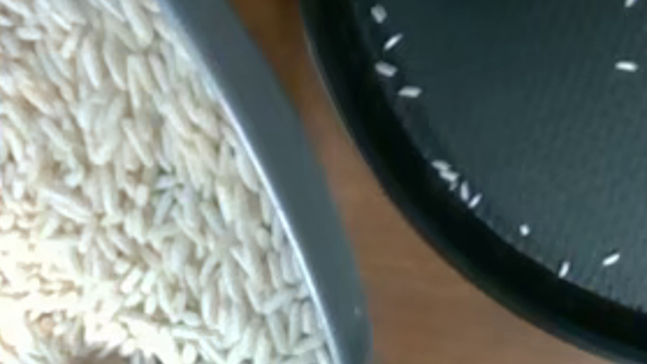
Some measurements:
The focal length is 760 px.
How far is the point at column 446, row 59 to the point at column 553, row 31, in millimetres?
40 millimetres

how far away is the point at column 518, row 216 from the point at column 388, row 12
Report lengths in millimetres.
93 millimetres

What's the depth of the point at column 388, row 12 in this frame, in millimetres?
276 millimetres

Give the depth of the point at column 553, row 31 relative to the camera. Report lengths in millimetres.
264 millimetres

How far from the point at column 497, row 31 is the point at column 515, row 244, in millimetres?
84 millimetres

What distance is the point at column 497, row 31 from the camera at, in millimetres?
269 millimetres

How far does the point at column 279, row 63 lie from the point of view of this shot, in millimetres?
296 millimetres

